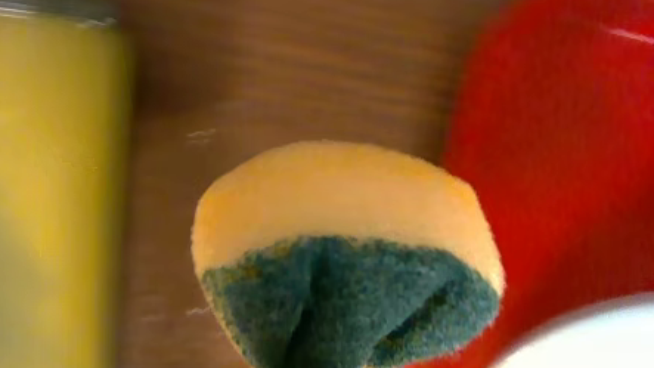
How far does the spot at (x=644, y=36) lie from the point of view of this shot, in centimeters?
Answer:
~22 centimeters
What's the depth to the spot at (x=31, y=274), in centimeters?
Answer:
~20 centimeters
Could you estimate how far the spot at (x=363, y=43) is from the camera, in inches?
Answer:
~8 inches
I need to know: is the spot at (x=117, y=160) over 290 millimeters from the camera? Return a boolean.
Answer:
False
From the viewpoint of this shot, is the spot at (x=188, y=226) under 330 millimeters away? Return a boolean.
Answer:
True
